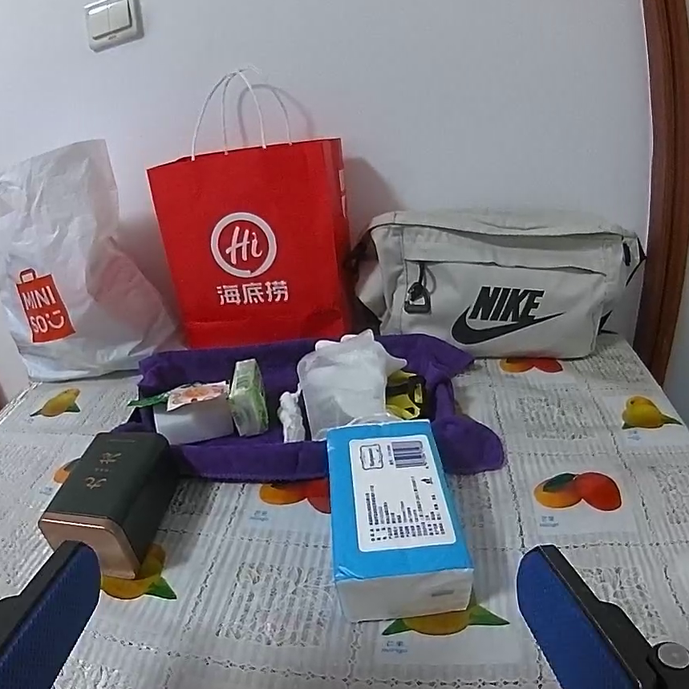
In top-left-origin pixel coordinates, would checking whether the y of the green packet at (248,397) is below the y of the blue tissue pack numerically return true? Return JSON.
Answer:
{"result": "yes"}
For the green packet at (248,397) and the blue tissue pack to be equally far from the camera by moving only the green packet at (248,397), should the green packet at (248,397) go away from the camera or toward the camera? Return JSON.
Answer:
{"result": "toward the camera"}
Should the photographer's focus distance for the green packet at (248,397) be set farther or nearer compared with that for the blue tissue pack? Return JSON.
Answer:
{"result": "farther"}
If the blue tissue pack were shoved sideways into the green packet at (248,397), which side of the blue tissue pack would take the hit, left or right, as the camera sees it? Return JSON.
Answer:
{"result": "left"}
With x increasing rightward in the image, would sorting the list [the green packet at (248,397), the blue tissue pack] by descending x leave it unchanged? Return JSON.
Answer:
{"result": "no"}
